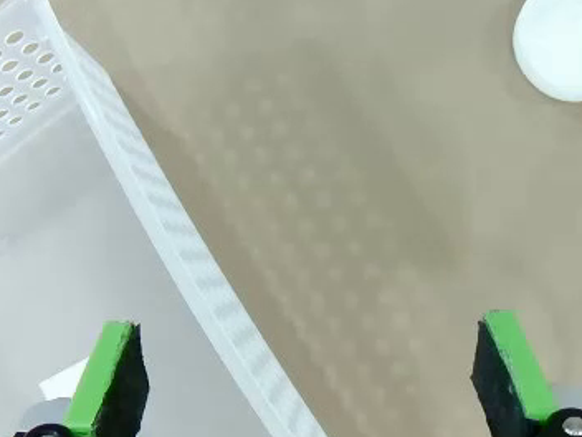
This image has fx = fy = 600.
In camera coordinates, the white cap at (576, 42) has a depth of 23.9 cm.
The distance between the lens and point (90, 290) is 27.2 cm.
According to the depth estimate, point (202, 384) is 26.4 cm from the camera.
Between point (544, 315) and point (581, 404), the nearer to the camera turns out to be point (581, 404).
